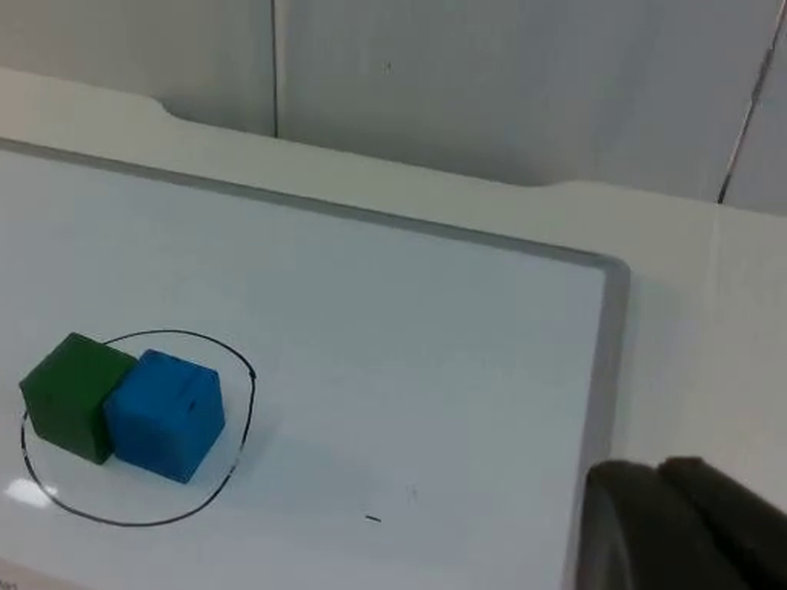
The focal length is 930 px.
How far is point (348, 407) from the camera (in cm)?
59.7
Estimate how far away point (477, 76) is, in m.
0.79
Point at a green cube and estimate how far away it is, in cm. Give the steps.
Position in the image: (77, 395)
Opposite edges: (55, 444), (97, 342)
Apparent size = √((97 - 55)² + (444 - 342)²) = 110 px
True size ≈ 6.7 cm
Depth = focal length · true size / apparent size = 930 · 6.7 / 110 = 56.6 cm
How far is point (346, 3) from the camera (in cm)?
78.8
